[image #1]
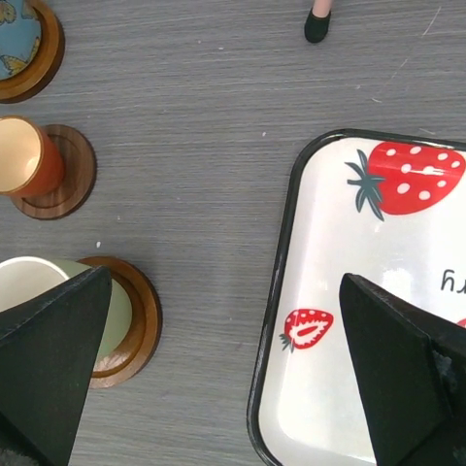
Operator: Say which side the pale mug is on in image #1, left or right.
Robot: Left
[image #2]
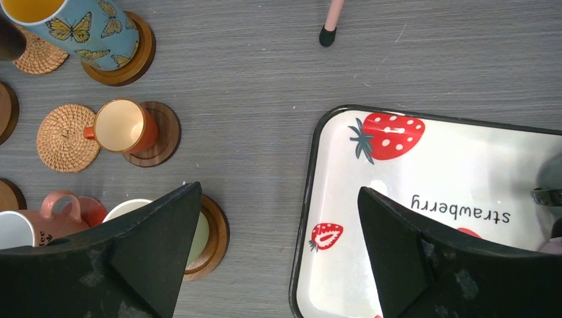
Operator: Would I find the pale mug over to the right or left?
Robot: Left
